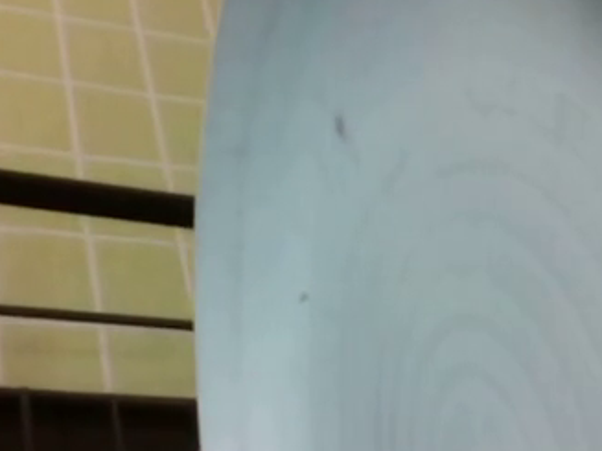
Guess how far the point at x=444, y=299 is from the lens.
8.2 inches.
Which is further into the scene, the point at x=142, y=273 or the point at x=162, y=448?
The point at x=142, y=273.
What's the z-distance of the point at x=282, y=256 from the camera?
9.5 inches.
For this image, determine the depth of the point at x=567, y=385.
6.9 inches.
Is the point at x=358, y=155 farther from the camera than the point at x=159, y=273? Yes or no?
No.
